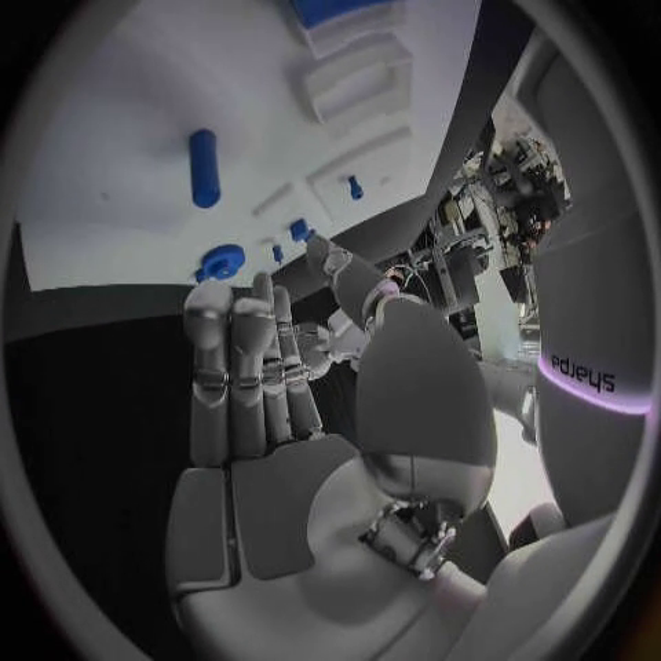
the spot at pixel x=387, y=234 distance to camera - 0.41 m
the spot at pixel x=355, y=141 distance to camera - 0.13 m
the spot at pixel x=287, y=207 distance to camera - 0.19 m
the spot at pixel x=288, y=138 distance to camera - 0.11 m
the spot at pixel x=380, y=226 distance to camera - 0.35 m
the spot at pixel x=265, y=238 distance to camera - 0.23 m
